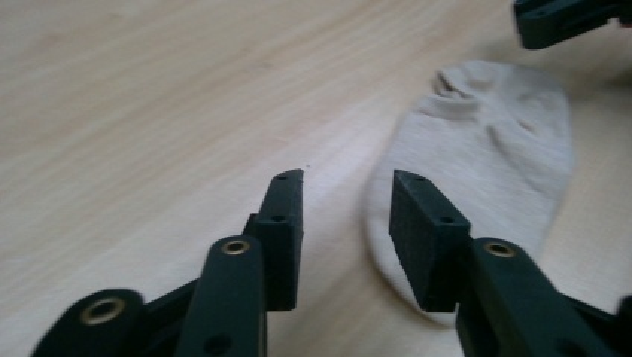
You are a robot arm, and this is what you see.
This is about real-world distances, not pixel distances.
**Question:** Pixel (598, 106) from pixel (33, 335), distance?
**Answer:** 323 mm

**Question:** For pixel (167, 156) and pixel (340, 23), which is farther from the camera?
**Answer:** Pixel (340, 23)

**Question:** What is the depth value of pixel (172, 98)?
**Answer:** 191 mm

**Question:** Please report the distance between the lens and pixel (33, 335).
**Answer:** 120 mm

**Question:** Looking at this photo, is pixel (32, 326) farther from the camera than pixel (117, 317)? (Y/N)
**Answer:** Y

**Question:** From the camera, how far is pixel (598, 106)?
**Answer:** 212 mm

